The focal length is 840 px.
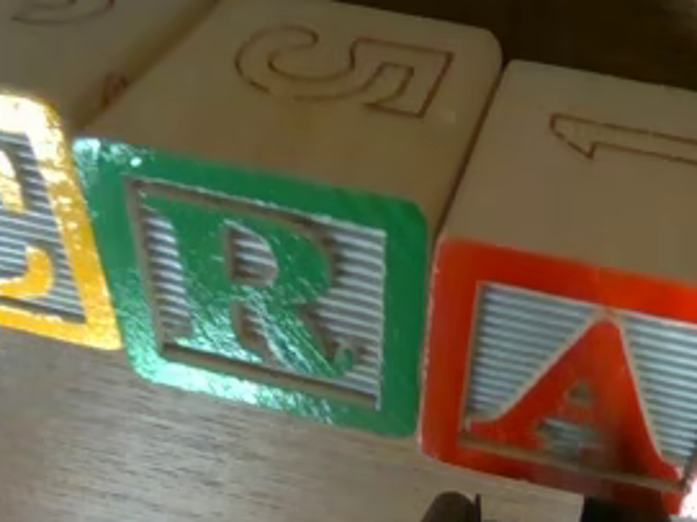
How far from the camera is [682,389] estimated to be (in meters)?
0.06

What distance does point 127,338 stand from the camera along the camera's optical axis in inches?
3.05

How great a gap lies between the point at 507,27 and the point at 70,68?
42 millimetres

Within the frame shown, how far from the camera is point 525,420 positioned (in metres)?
0.07

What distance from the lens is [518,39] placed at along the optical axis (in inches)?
3.34

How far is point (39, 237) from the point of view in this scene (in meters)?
0.07

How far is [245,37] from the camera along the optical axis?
0.07 meters

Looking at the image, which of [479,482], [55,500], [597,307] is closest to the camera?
[597,307]

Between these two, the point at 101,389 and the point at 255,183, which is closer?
the point at 255,183

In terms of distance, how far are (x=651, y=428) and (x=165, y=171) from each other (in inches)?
1.66

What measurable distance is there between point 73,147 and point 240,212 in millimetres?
13

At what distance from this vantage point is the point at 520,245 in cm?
5.7

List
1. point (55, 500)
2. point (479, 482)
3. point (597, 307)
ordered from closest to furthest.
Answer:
point (597, 307) < point (479, 482) < point (55, 500)

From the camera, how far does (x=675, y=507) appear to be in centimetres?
7.0

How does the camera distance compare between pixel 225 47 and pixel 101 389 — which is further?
pixel 101 389

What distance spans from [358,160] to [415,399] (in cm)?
2.2

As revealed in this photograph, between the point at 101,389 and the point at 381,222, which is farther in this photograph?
the point at 101,389

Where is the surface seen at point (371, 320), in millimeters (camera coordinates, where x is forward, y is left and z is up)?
(66, -2, -5)

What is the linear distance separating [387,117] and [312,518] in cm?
11.3

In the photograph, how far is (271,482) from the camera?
0.16 m

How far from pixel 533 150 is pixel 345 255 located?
17mm

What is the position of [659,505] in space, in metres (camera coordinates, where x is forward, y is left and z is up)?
(0.070, -0.027, -0.021)

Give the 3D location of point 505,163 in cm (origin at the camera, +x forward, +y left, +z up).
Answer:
(6.4, -1.2, 0.8)
